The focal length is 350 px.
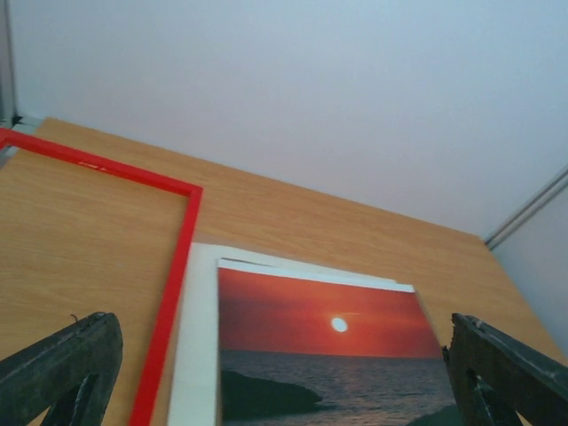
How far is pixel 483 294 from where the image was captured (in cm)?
78.4

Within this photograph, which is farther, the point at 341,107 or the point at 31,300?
the point at 341,107

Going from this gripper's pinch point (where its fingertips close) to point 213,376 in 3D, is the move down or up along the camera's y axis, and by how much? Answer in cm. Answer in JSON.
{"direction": "down", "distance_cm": 16.6}

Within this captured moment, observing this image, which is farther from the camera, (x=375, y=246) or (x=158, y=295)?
(x=375, y=246)

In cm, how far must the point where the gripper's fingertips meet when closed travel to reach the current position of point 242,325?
41.3

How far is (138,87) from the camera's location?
63.2 cm

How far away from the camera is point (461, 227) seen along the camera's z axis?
965 millimetres

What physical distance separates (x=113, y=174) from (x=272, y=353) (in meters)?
0.406

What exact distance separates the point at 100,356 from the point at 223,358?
386 mm

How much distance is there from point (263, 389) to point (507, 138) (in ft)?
2.421

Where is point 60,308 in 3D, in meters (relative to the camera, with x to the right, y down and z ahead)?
(-0.264, 0.115, 0.411)

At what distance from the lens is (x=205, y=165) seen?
0.729 meters

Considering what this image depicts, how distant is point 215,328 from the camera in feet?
1.526

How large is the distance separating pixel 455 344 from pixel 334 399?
1.397 feet

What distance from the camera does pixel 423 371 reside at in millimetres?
550

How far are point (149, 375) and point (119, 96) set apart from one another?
1.639 ft

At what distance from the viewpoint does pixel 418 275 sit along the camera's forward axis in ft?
2.430

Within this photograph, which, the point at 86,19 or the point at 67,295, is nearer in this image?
the point at 67,295

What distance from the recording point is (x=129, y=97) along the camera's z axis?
642mm

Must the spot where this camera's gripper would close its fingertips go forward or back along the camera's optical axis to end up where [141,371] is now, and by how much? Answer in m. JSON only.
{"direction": "forward", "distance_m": 0.298}

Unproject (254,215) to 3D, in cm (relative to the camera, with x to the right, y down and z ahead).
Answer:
(-5.2, 0.6, 67.4)

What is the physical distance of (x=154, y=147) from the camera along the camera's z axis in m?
0.708

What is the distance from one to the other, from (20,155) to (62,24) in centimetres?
22.3

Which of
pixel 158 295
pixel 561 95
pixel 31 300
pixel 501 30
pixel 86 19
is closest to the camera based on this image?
pixel 31 300

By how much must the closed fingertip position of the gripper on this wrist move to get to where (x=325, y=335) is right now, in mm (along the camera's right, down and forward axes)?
(66, 153, 432)

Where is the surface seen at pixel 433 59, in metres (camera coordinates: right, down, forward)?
(0.282, -0.283, 0.635)

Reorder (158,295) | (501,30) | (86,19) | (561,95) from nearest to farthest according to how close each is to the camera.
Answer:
(158,295), (86,19), (501,30), (561,95)
